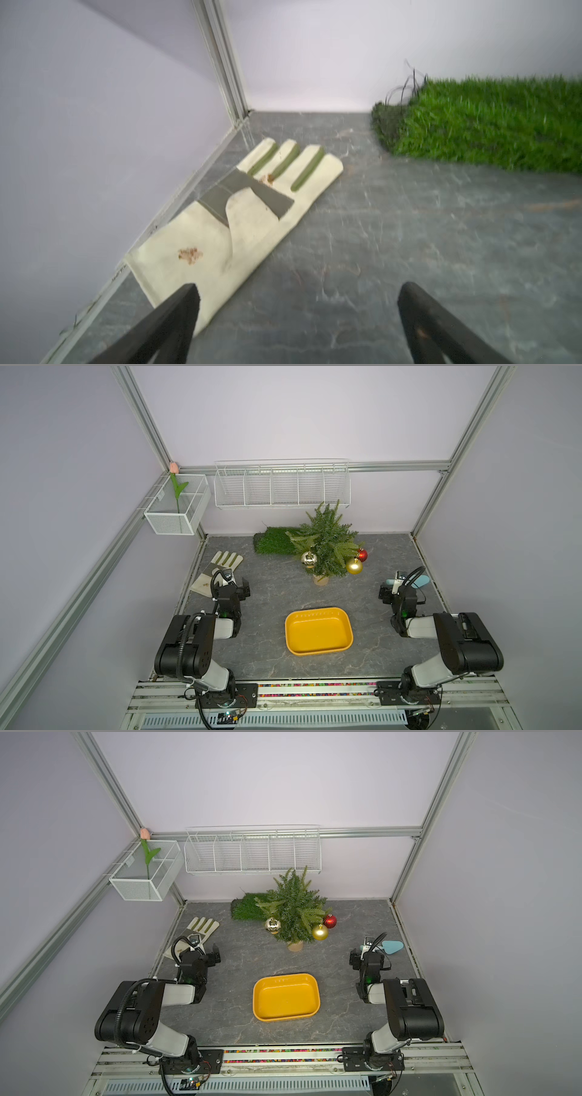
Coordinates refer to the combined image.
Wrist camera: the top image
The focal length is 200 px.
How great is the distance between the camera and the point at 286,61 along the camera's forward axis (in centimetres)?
42.2

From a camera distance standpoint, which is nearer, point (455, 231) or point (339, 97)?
point (455, 231)

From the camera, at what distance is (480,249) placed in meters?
0.19

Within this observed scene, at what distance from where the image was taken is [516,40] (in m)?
0.31

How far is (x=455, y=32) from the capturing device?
0.32 metres

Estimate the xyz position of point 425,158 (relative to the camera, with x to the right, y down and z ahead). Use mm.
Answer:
(179, -27, 279)

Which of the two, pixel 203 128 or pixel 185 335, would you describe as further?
pixel 203 128

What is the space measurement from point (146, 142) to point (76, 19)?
0.442 ft

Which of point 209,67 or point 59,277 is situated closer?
point 59,277

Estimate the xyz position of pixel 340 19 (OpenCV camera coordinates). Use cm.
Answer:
(8.0, -25.7, 35.1)

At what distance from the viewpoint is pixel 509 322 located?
15.2 centimetres

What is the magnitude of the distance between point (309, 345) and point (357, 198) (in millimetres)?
150

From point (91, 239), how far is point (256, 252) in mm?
191

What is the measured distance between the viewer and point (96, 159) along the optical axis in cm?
23.5

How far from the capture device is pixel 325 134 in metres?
0.36

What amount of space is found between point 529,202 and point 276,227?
0.893 feet

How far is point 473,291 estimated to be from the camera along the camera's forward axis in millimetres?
169
